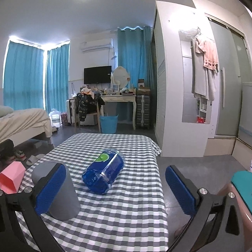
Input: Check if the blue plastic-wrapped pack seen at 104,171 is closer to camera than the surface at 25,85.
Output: Yes
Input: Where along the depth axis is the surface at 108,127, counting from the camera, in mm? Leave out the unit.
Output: 2144
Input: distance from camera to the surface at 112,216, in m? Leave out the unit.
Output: 0.171
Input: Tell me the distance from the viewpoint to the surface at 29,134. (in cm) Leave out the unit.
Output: 116.8
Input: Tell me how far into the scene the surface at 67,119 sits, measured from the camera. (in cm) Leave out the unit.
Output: 276.7
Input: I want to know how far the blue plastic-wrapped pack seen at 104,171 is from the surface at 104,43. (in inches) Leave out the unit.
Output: 124.8
